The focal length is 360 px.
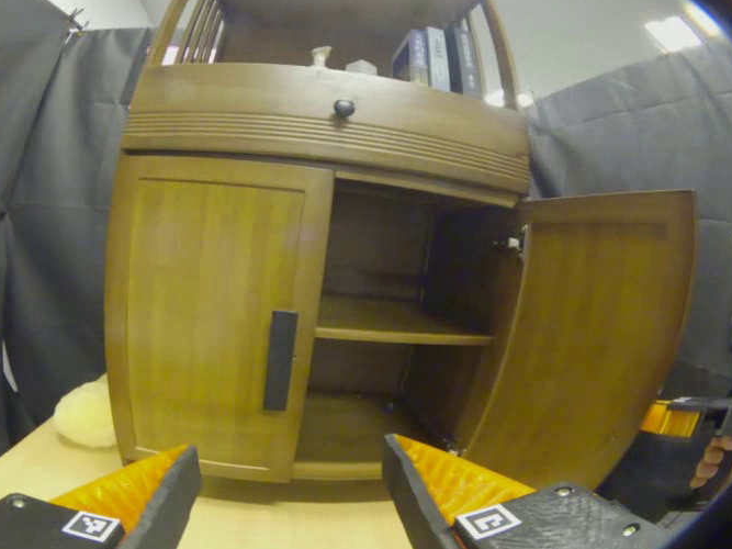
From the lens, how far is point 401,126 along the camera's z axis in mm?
329

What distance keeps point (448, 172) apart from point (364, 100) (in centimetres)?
11.9

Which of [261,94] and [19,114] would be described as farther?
[19,114]

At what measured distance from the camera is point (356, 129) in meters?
0.316

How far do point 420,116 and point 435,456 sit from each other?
34.2 cm

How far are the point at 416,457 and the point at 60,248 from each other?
1.022 m

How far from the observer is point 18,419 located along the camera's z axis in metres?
0.528

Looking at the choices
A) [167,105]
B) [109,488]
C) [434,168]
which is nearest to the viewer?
[109,488]

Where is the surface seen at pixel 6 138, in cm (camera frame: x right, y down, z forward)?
(-91.0, -42.3, 47.5)

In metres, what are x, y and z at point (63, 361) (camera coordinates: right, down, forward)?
(-0.866, 0.306, 0.712)

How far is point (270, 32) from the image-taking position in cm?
53.9

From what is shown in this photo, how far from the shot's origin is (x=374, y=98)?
318 millimetres

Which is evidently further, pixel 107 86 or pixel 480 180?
pixel 107 86

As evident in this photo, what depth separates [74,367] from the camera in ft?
2.411

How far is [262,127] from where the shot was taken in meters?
0.288

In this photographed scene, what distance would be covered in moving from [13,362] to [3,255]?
35.4 centimetres

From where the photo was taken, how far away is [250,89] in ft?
0.916

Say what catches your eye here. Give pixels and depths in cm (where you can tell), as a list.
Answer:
- inner shelf (392,324)
- dark vertical handle (279,360)
- brown wooden shoe cabinet (331,130): 30.9 cm
